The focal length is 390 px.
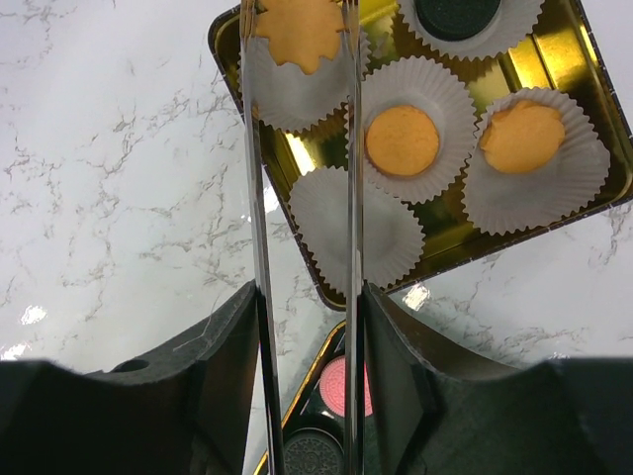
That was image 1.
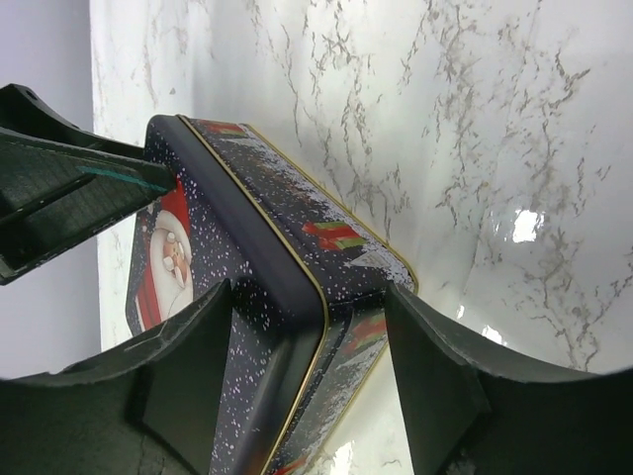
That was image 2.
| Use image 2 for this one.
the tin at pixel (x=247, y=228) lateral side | Left |
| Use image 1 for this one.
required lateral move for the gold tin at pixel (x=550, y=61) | Right |
